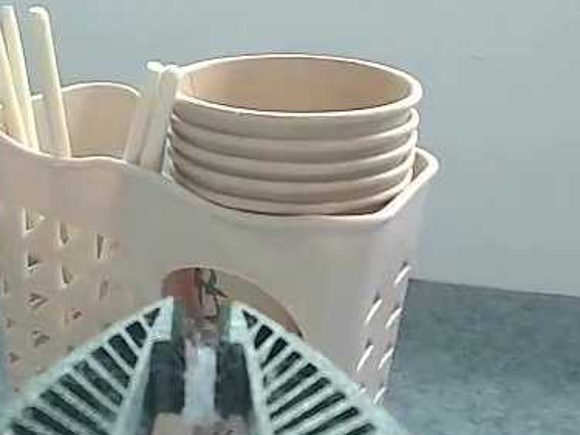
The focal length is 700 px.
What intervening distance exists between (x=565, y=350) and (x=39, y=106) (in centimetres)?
33.7

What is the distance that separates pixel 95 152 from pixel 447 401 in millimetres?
223

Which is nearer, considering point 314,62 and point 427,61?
point 314,62

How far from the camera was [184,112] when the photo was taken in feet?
0.61

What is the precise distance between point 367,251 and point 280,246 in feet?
0.07

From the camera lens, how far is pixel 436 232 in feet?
1.60

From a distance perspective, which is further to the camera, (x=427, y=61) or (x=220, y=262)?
(x=427, y=61)

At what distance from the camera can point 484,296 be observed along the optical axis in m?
0.49

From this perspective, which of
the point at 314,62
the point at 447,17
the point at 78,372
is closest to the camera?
the point at 78,372

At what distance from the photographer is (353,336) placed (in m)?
0.20

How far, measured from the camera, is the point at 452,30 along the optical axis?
434 mm

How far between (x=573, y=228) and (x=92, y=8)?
13.69 inches

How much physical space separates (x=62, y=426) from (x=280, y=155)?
97 mm

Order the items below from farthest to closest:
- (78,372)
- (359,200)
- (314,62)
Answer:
(314,62) > (359,200) > (78,372)

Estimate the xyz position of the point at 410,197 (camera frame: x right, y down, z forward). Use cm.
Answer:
(3.4, -0.6, 19.9)

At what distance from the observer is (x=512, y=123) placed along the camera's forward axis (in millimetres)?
456

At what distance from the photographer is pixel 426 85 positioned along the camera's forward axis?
44.9 cm

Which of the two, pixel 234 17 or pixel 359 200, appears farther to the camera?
pixel 234 17

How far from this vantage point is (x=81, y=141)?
28.0cm

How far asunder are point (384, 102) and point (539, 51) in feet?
0.84

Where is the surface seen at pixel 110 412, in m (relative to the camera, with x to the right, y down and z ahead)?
(-0.026, 0.029, 0.102)

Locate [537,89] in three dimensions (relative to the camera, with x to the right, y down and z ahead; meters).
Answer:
(0.153, -0.080, 0.446)

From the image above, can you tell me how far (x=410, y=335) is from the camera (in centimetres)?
43.3
